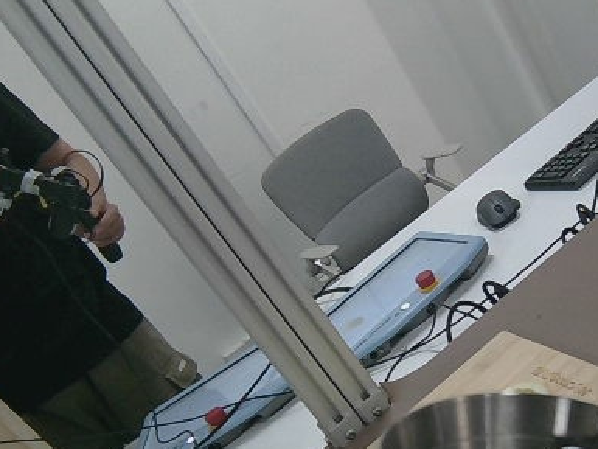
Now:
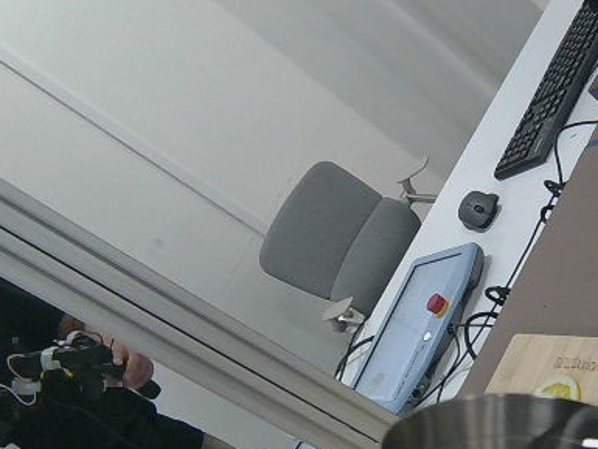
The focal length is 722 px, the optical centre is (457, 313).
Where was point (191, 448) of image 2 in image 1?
[127, 325]
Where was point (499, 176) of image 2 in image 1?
[529, 186]
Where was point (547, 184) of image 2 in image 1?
[579, 207]
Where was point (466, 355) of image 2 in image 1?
[440, 336]
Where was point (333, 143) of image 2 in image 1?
[375, 97]
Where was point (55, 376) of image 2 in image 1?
[28, 201]
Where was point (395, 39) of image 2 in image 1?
[473, 25]
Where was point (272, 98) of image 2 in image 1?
[335, 31]
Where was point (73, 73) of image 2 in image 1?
out of view
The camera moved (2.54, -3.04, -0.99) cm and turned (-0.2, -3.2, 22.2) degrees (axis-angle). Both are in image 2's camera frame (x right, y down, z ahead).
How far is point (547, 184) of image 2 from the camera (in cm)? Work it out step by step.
Same point in image 1: (579, 207)
Lens distortion: small
Corrected for the turn = (579, 207) rotated by (0.2, 3.2, -22.2) degrees = (570, 157)
Parallax in y = 157 - 184 = -27 px
Pixels from centre = 157 - 313 = -156 px
Depth = (focal length × move down - pixels from centre × move ahead) / parallax = (722 × (-3.04) - (-156) × (-0.99)) / (-27) = (-2194.88 - 154.44) / (-27) = -2349.32 / (-27) = 87.0 cm
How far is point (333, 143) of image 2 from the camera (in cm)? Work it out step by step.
Same point in image 1: (375, 97)
Lens distortion: small
Corrected for the turn = (375, 97) rotated by (0.2, 3.2, -22.2) degrees = (339, 135)
Parallax in y = 135 - 143 = -8 px, too small to triangulate
Depth ≈ 269.0 cm
